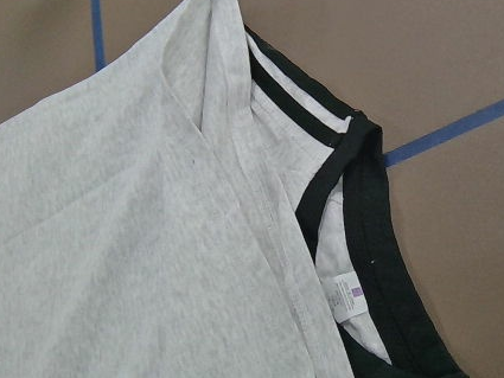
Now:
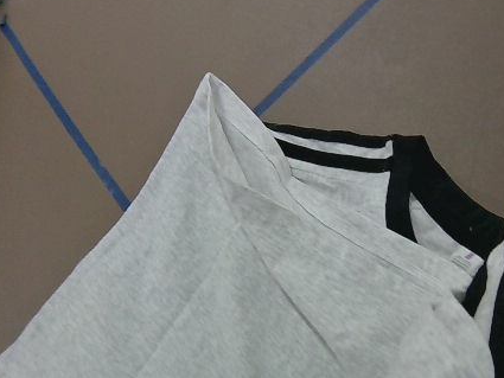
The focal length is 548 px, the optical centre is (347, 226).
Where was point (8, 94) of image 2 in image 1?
[64, 47]
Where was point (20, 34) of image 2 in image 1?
out of view
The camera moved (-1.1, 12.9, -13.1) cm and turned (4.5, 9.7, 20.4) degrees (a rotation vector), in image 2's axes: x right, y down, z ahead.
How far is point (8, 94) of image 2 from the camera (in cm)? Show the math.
In image 1: (64, 47)
Lens distortion: small
With the camera's turn undone = (64, 47) rotated by (-4.5, -9.7, -20.4) degrees = (-103, 212)
Shift in y = 212 - 94 = 118 px
Pixels from centre = 212 - 226 = -14 px
Depth = (focal length * move down - pixels from centre * move ahead) / shift = (548 * 12.9 - (-14) * (-13.1)) / 118 = (7069.2 - 183.4) / 118 = 6885.8 / 118 = 58.4 cm
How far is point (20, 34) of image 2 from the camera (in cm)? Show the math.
In image 1: out of view, so can't triangulate
Depth ≈ 61.0 cm
